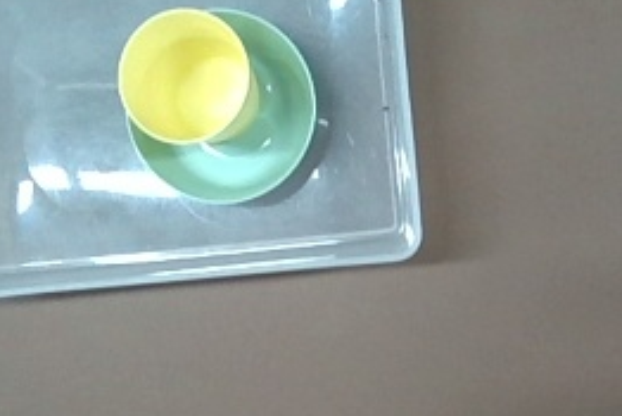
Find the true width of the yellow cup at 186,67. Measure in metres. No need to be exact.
0.08 metres

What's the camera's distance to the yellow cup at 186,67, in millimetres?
547 millimetres

